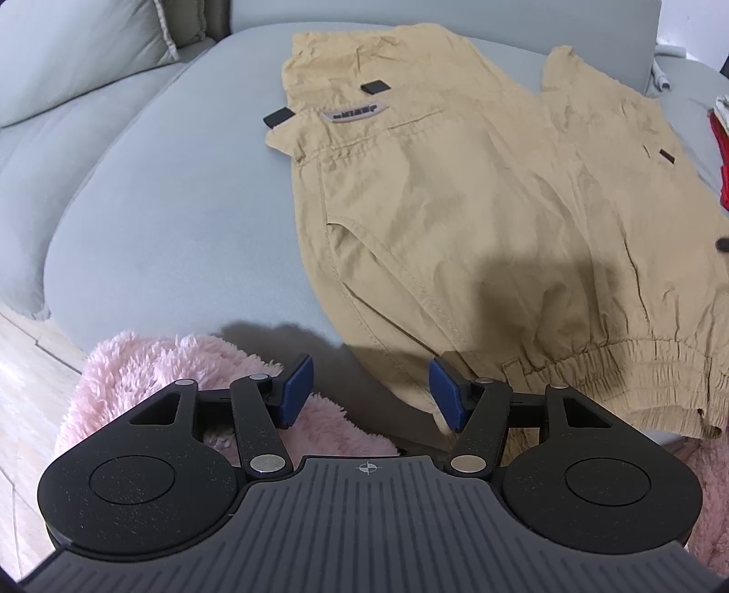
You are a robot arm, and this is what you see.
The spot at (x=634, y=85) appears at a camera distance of 45.1 cm.
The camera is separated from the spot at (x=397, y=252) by 20.9 cm.
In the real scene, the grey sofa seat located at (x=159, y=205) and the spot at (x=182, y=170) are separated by 4.8 cm, point to point.
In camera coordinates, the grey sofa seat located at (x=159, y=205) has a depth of 28.8 cm.
